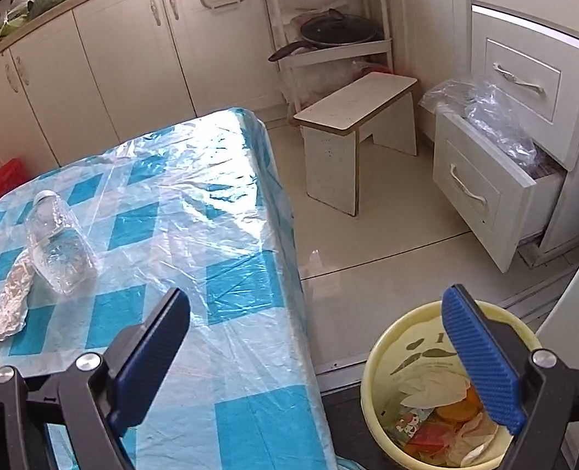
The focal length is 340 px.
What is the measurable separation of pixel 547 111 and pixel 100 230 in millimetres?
667

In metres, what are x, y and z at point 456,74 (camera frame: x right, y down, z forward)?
(0.392, -0.375, 0.666)

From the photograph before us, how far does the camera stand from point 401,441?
1.344 feet

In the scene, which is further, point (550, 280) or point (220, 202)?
point (550, 280)

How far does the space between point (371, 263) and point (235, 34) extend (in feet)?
3.061

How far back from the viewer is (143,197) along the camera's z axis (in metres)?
0.354

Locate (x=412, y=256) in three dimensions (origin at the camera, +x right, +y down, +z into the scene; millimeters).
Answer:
(282, 54, 745)

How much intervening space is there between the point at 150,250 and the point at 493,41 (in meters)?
0.666

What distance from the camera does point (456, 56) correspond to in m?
0.630

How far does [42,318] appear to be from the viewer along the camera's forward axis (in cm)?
25.0

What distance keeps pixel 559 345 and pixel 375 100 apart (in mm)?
694

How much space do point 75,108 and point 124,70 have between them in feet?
0.952

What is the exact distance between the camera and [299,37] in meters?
0.970

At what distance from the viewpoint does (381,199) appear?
0.900 metres

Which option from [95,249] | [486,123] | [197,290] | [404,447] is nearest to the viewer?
[197,290]

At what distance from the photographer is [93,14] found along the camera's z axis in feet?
2.957

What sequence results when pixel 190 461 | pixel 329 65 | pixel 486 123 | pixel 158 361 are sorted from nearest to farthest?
pixel 158 361 → pixel 190 461 → pixel 486 123 → pixel 329 65

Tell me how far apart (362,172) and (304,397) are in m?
0.902

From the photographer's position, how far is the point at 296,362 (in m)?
0.187

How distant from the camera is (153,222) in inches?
12.50

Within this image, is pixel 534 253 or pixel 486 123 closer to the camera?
pixel 486 123

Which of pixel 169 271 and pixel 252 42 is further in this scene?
pixel 252 42

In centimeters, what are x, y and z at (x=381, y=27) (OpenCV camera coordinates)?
(30.1, -69.0, 94.7)
